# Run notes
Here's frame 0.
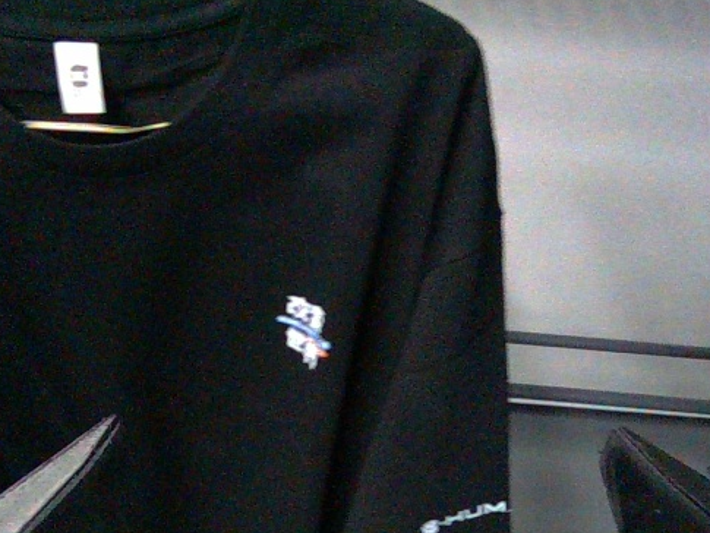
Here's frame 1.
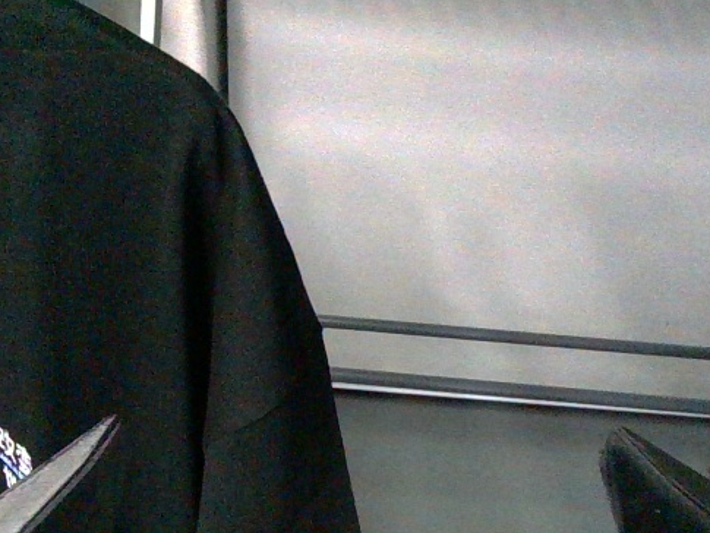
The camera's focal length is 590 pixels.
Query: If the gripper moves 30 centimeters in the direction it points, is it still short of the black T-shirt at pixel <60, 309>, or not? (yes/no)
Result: no
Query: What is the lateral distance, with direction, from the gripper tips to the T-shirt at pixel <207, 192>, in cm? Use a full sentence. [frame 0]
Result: The sideways correction needed to align the end effector with the T-shirt at pixel <207, 192> is 6 centimeters to the left.
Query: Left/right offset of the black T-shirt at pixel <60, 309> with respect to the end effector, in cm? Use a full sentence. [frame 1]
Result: Laterally, the black T-shirt at pixel <60, 309> lies away from the gripper tips by 10 centimeters to the left.
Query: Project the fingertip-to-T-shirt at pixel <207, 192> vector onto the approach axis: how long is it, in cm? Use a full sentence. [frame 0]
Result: For the fingertips to be even with the T-shirt at pixel <207, 192>, the arm must advance 21 centimeters.
